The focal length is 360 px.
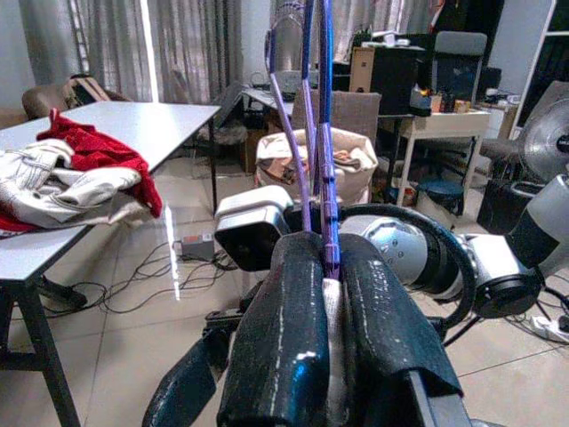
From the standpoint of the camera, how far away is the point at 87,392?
105.1 cm

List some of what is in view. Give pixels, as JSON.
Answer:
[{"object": "purple bars", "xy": [322, 132]}]

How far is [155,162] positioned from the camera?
1000 millimetres

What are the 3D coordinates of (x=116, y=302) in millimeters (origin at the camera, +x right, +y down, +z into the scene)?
(-653, 341, 1386)

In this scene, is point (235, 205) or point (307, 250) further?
point (235, 205)

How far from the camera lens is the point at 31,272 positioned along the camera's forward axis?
0.54m

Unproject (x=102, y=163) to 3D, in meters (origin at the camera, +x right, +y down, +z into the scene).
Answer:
(-0.402, -0.110, 0.788)

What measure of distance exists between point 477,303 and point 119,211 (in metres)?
0.68

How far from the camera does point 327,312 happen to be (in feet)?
0.22

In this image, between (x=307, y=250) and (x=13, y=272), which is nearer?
(x=307, y=250)

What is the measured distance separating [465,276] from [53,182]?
31.33 inches

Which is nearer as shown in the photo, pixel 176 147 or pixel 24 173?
pixel 24 173

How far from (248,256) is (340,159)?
2.860ft

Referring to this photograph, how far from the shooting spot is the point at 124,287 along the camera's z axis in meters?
1.46

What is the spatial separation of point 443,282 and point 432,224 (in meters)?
0.17

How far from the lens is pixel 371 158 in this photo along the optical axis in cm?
111.1

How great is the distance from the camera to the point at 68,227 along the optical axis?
0.66m

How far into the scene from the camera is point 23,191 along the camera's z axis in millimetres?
663
